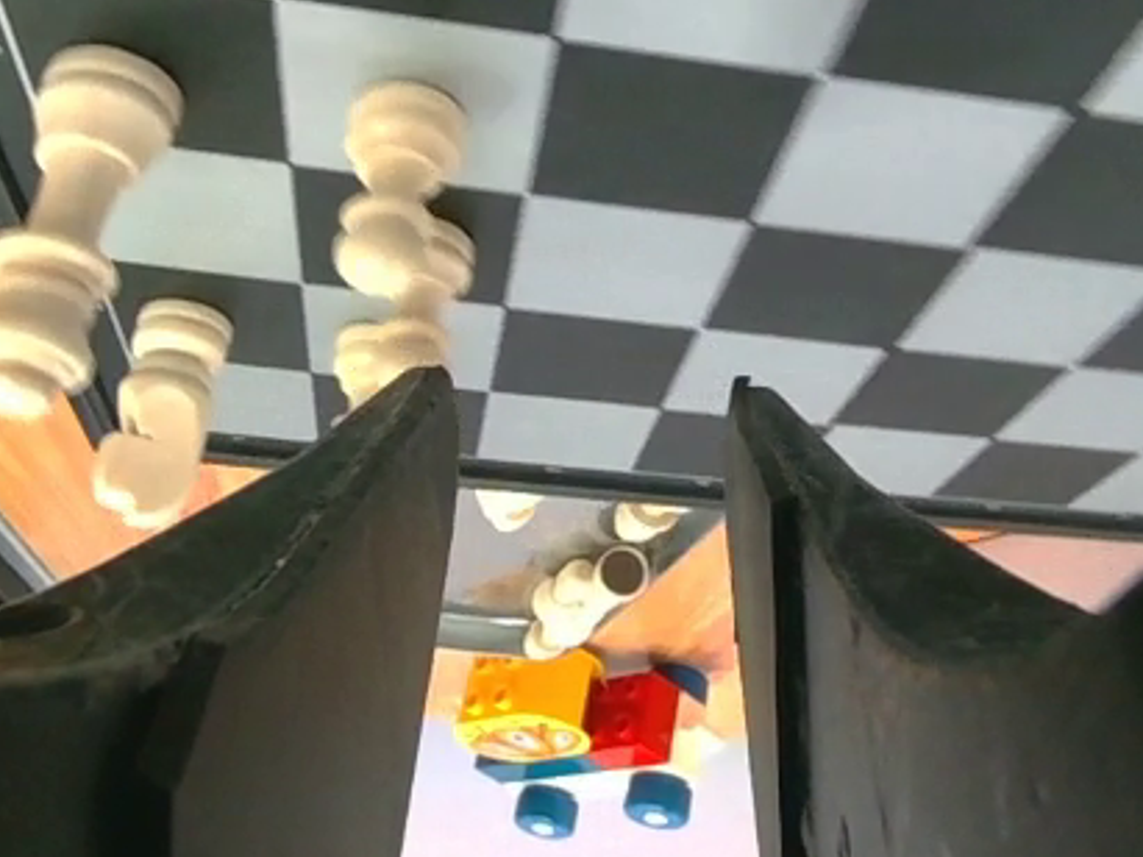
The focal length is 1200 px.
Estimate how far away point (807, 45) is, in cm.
15.4
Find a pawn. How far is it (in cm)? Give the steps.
Pixel: (148, 454)
Opposite edges: (128, 524), (195, 303)
Span in pixels = sqrt((195 - 128)^2 + (524 - 303)^2) = 231 px
Physical span: about 4.0 cm
Distance from the camera = focal length * physical span / span in pixels = 1200 * 4.0 / 231 = 20.8 cm
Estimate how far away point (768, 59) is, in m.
0.156
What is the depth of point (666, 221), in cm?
18.8
